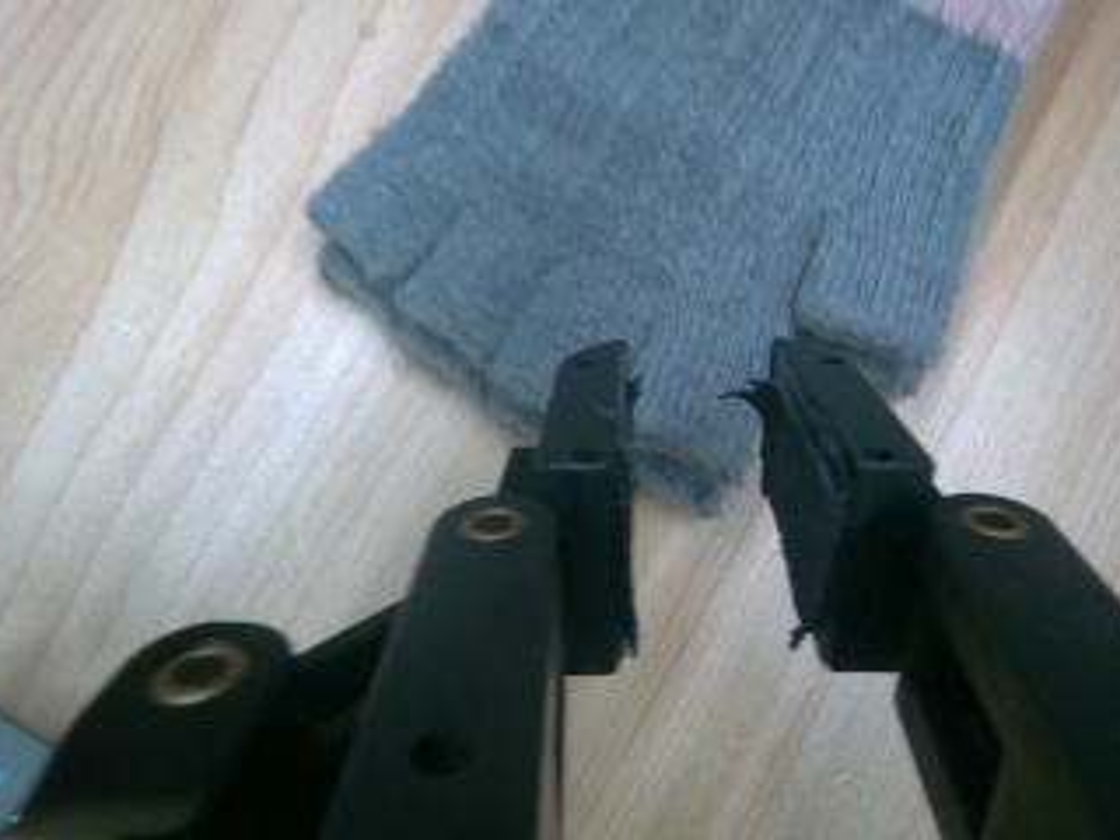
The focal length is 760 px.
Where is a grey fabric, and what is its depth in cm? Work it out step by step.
Position in the image: (670, 173)
Edges: (425, 92), (947, 322)
Span in the image = sqrt((947 - 425)^2 + (322 - 92)^2) = 570 px
Real span: about 11.7 cm
Depth = focal length * real span / span in the image = 760 * 11.7 / 570 = 15.6 cm
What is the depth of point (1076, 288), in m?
0.162
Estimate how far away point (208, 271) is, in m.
0.152
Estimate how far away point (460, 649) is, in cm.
6.1
